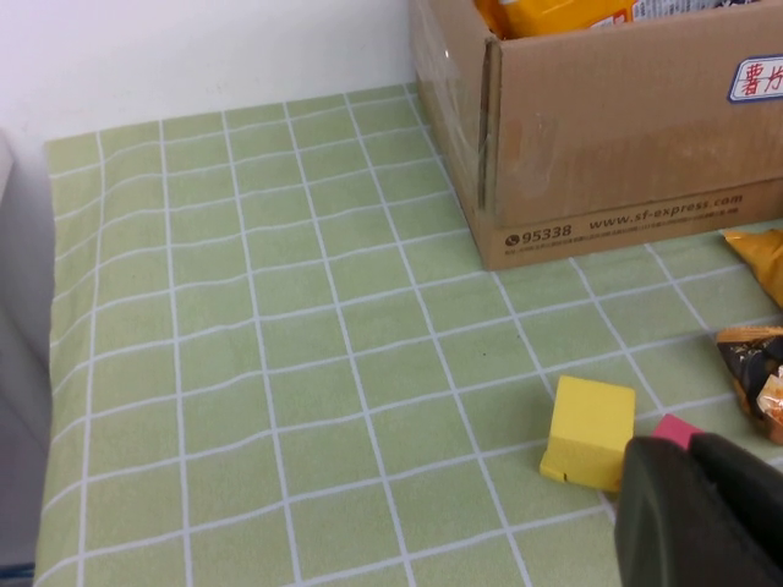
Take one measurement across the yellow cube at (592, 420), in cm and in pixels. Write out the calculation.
Actual size ≈ 5.1 cm
Edge pixels: (579, 483), (601, 383)
Size in the image = √((601 − 579)² + (483 − 383)²) = 102 px
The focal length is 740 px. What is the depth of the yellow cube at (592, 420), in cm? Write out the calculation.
Distance = focal length × actual size / size in the image = 740 × 5.1 / 102 = 37.0 cm
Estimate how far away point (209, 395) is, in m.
0.422
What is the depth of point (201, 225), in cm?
52.6
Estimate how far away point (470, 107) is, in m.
0.408
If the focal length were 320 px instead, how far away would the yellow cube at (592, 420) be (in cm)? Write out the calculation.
Distance = focal length × actual size / size in the image = 320 × 5.1 / 102 = 16.0 cm
